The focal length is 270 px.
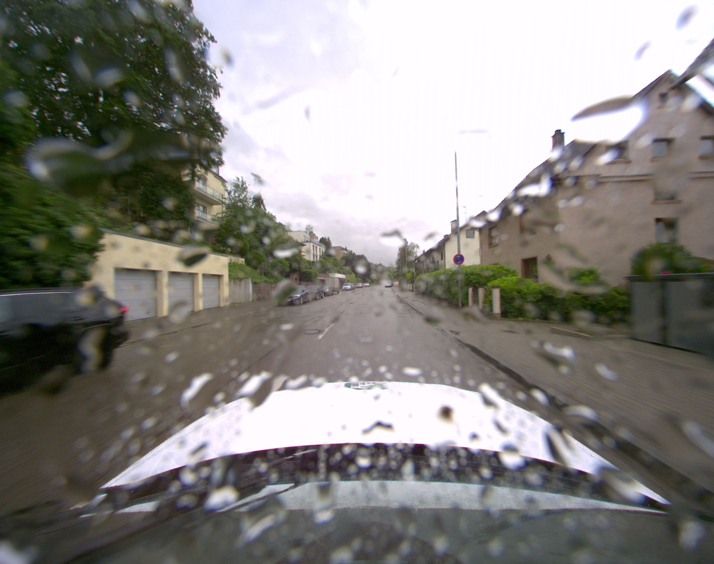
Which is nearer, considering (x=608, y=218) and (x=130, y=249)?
(x=130, y=249)

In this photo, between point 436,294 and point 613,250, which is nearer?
point 613,250

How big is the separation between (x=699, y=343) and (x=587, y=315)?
678cm

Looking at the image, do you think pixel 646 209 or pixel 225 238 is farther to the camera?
pixel 225 238

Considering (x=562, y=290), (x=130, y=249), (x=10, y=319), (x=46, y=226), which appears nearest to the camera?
(x=10, y=319)

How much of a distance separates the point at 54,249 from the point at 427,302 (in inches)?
634

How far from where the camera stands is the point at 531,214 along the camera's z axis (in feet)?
52.9

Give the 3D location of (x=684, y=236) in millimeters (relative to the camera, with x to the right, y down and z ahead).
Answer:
(15553, -2092, 12901)

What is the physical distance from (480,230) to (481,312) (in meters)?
14.4

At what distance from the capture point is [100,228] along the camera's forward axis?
31.3 ft

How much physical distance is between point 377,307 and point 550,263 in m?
9.47

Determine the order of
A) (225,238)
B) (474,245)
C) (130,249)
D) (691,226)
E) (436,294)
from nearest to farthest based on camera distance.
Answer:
(130,249)
(691,226)
(436,294)
(225,238)
(474,245)

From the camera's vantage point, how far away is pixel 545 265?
47.9ft

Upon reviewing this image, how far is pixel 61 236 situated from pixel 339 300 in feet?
53.9

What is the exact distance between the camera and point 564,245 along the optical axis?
1325 centimetres

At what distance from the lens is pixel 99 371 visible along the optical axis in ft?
17.4

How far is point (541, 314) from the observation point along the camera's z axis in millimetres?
11162

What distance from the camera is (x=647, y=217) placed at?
1300 centimetres

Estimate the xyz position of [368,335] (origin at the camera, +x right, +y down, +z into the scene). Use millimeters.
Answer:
(189, 1537, 7504)

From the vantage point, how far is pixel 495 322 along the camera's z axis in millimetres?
9140

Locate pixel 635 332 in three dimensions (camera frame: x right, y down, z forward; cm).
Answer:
(581, 109, 566)

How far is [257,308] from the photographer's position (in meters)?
18.7

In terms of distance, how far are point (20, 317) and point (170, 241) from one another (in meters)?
22.3
